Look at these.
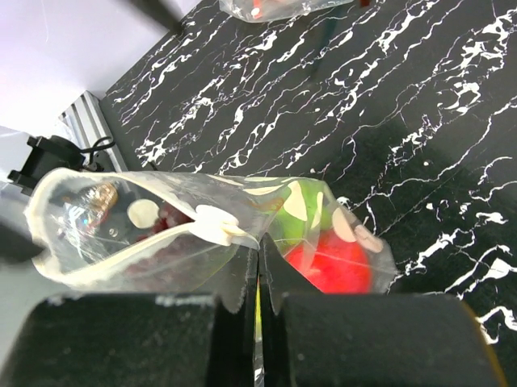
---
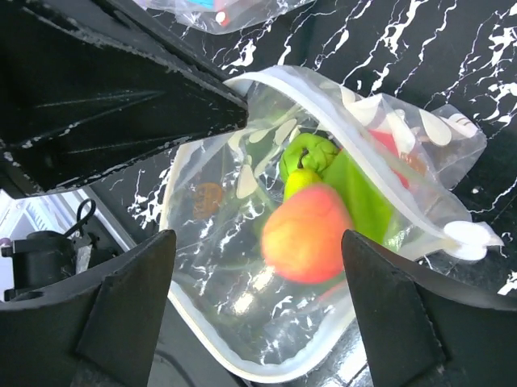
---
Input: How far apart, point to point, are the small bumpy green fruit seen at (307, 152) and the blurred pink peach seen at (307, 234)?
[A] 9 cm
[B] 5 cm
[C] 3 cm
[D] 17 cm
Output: [A]
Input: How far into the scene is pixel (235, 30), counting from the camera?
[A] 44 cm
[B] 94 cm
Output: [A]
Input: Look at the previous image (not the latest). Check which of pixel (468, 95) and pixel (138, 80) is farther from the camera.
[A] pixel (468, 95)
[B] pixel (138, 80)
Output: [B]
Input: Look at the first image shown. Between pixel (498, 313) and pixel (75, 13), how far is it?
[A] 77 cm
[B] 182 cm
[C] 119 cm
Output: [A]
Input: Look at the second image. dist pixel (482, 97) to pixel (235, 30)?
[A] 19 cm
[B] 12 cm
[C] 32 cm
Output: [C]
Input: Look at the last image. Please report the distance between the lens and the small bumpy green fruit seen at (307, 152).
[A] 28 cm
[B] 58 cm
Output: [A]
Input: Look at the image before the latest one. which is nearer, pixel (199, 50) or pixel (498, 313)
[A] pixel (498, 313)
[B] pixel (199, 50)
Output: [A]
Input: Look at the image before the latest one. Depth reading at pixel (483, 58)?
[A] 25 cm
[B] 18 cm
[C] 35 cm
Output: [C]
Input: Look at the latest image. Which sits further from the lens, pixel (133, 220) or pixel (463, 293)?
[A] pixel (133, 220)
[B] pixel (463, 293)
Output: [A]
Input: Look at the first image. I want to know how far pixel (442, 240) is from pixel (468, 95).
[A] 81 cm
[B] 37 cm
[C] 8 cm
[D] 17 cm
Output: [D]
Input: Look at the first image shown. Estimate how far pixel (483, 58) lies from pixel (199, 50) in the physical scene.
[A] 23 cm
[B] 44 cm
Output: [B]
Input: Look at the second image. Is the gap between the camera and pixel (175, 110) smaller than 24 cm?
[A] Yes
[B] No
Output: [A]
